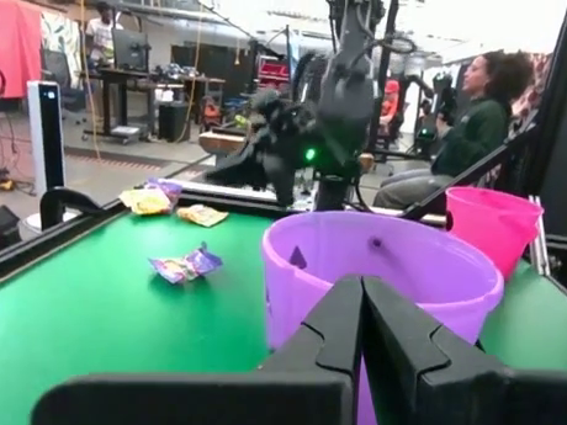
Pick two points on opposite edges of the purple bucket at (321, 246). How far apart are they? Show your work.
Real size ≈ 16.1 cm
Edge pixels: (266, 281), (499, 273)
Size in pixels = √((499 - 266)² + (281 - 273)²) = 233 px
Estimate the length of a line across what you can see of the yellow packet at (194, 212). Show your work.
Real size ≈ 7.8 cm
Edge pixels: (179, 208), (221, 221)
Size in pixels = √((221 - 179)² + (221 - 208)²) = 44 px
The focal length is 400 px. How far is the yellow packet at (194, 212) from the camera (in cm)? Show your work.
Depth = focal length × real size / size in pixels = 400 × 7.8 / 44 = 70.9 cm
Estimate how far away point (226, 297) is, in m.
0.471
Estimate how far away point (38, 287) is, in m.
0.440
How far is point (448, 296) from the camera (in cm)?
33.7
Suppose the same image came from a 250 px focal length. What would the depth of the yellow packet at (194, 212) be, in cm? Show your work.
Depth = focal length × real size / size in pixels = 250 × 7.8 / 44 = 44.3 cm
